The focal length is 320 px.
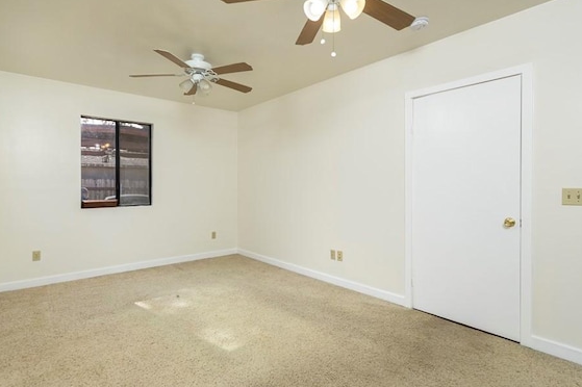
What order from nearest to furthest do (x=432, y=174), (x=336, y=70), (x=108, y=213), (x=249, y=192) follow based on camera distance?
1. (x=432, y=174)
2. (x=336, y=70)
3. (x=108, y=213)
4. (x=249, y=192)

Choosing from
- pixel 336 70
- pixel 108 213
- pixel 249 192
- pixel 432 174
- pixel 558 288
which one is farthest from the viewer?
pixel 249 192

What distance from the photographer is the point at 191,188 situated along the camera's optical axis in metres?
5.06

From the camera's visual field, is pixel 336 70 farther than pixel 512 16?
Yes

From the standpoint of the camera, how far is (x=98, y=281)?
155 inches

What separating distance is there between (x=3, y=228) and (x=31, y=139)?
106cm

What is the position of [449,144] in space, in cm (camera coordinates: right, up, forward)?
(141, 45, 292)

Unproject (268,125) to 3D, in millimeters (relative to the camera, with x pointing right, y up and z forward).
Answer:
(-358, 1057, 4913)

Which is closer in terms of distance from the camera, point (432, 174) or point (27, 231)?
point (432, 174)

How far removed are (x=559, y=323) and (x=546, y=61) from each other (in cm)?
187

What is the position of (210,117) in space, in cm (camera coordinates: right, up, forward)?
(-133, 127, 523)

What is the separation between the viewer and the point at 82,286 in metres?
3.73

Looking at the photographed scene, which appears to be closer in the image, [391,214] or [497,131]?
[497,131]

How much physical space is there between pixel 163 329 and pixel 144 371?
0.61m

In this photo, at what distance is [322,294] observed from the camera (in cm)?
356

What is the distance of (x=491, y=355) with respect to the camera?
2.37 metres

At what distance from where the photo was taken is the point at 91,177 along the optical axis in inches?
166

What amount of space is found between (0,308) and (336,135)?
3.91 metres

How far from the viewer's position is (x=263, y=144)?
500 centimetres

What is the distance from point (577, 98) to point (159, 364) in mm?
3376

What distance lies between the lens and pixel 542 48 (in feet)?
7.86

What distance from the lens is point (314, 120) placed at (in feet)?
13.6

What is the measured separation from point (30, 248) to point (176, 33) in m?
3.09
